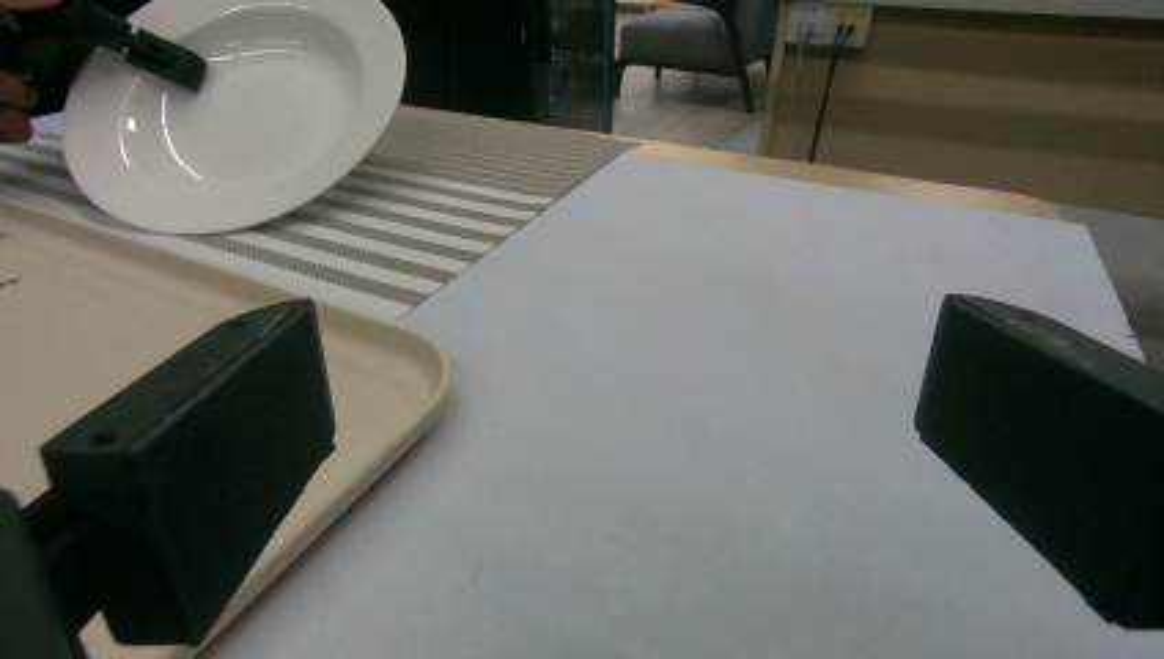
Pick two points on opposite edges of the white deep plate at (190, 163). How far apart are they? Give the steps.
Physical span ≈ 20.3 cm
Opposite edges: (64, 116), (388, 116)
Span in the image = 388 − 64 = 324 px
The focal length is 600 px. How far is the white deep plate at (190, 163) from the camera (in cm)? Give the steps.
Depth = focal length × physical span / span in the image = 600 × 20.3 / 324 = 37.6 cm
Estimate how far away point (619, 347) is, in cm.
24.4
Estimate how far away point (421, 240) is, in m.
0.326
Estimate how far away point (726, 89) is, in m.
3.696
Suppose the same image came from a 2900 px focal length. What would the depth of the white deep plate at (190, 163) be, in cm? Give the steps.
Depth = focal length × physical span / span in the image = 2900 × 20.3 / 324 = 181.7 cm
